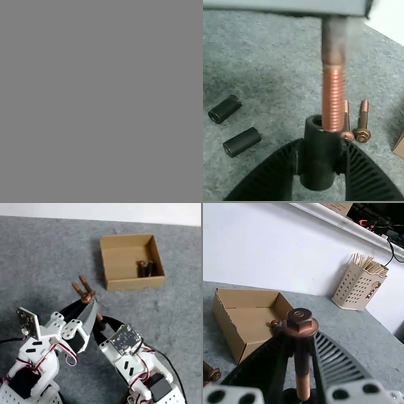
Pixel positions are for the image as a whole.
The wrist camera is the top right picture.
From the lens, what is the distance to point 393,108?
32.0cm

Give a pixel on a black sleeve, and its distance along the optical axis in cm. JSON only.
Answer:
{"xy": [317, 153], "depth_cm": 11.0}

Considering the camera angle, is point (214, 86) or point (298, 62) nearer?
point (214, 86)

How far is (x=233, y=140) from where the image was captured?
242 millimetres

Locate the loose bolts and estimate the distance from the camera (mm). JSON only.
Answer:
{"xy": [363, 121], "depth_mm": 286}

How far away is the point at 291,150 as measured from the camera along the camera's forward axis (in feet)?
0.374

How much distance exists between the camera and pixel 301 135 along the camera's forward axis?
0.269m

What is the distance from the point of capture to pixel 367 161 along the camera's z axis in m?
0.104

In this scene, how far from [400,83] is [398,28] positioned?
6.00 inches

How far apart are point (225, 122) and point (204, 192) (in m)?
0.080

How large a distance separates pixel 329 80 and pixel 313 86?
0.241 meters

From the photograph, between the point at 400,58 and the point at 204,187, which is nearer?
the point at 204,187

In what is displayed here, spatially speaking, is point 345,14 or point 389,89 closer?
point 345,14

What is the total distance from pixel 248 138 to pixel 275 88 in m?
0.095

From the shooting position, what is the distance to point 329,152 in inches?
4.32

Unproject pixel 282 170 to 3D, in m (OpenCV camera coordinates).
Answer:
(-0.009, 0.030, 0.101)

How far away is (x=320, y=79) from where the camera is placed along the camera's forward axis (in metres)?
0.347

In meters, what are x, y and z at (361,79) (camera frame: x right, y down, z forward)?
(0.093, -0.034, 0.359)

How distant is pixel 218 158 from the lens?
9.41 inches
